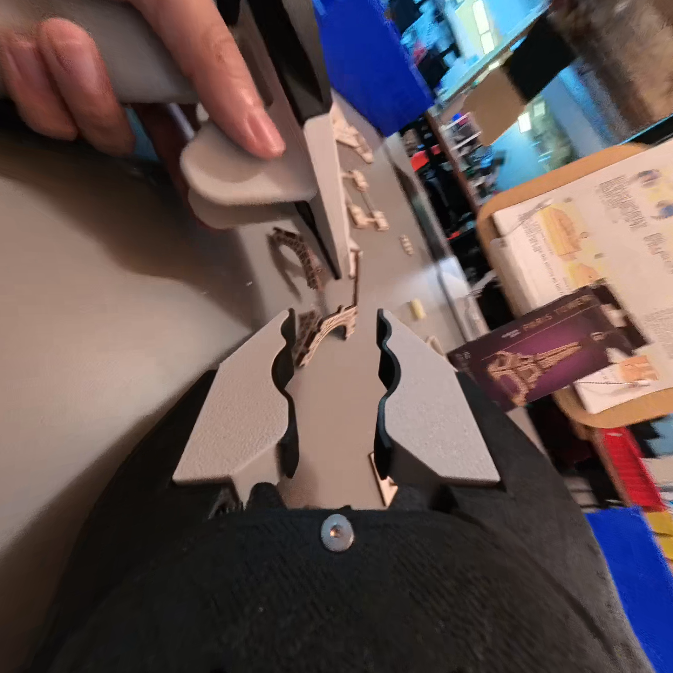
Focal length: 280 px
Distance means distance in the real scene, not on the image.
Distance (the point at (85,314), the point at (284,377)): 7.6 centimeters.
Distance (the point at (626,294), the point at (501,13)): 762.0 centimeters.
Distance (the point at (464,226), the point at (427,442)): 235.4 centimeters.
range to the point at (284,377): 10.4 centimeters.
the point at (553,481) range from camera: 6.2 centimeters.
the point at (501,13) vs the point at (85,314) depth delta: 481.4 centimeters.
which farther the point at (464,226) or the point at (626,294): The point at (464,226).
